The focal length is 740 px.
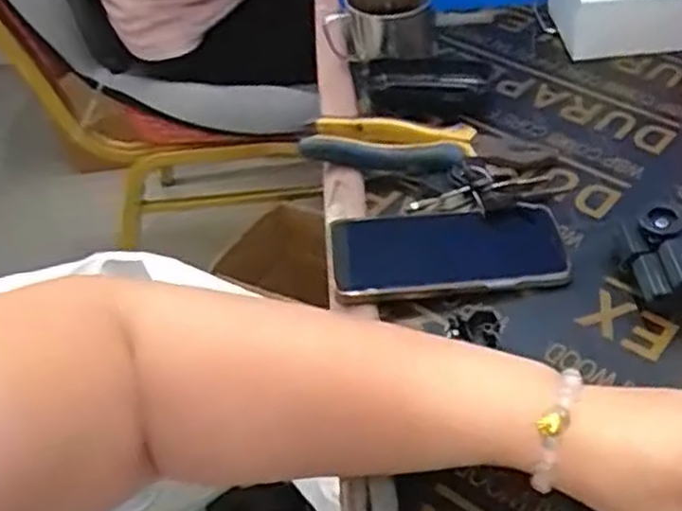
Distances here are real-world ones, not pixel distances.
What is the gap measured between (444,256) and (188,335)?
0.206 meters

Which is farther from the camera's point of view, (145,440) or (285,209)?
(285,209)

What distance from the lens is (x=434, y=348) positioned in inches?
14.35

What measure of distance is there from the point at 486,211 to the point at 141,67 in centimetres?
73.4

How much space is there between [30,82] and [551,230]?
0.908 m

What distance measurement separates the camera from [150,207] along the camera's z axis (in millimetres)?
1269

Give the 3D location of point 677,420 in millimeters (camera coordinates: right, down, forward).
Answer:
(158, 78, 320)

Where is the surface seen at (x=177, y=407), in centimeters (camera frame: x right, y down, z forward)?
(-7.2, 7.1, 35.4)

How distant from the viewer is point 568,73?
0.674 meters

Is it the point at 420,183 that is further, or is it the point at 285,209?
the point at 285,209

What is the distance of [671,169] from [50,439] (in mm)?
474

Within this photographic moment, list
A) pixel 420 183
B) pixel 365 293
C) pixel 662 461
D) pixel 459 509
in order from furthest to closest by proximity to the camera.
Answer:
1. pixel 420 183
2. pixel 365 293
3. pixel 459 509
4. pixel 662 461

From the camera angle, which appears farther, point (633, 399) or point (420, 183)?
point (420, 183)

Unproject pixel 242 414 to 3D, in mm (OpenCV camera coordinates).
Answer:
(-44, 75, 354)

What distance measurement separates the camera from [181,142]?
3.916ft

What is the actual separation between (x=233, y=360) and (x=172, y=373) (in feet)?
0.090

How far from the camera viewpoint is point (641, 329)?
1.493 ft

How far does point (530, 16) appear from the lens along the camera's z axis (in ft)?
2.477

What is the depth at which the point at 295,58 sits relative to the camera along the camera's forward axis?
1086 millimetres

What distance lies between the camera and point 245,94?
1.126 meters

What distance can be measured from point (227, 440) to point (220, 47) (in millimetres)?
799

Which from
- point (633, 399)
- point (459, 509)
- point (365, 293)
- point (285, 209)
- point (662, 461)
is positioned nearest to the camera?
point (662, 461)

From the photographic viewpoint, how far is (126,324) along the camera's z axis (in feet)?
1.147
